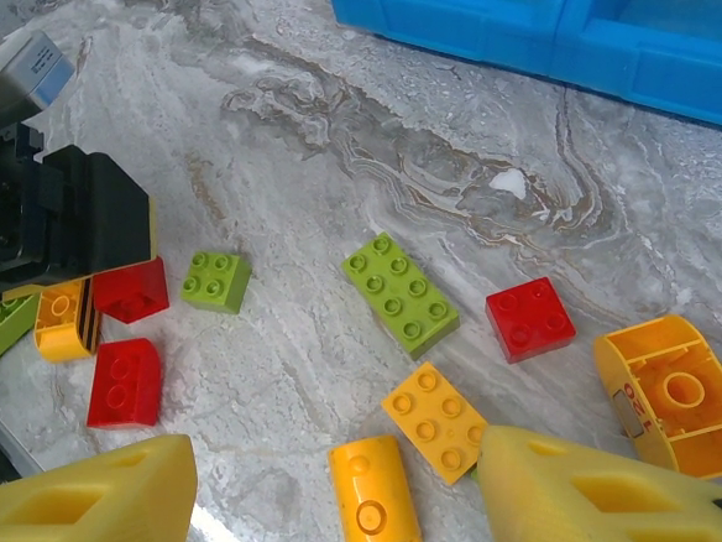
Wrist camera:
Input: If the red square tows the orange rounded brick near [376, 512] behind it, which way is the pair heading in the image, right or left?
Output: right
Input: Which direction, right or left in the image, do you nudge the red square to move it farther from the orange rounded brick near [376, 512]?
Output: right
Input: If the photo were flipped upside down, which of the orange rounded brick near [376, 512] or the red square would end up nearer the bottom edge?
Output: the red square
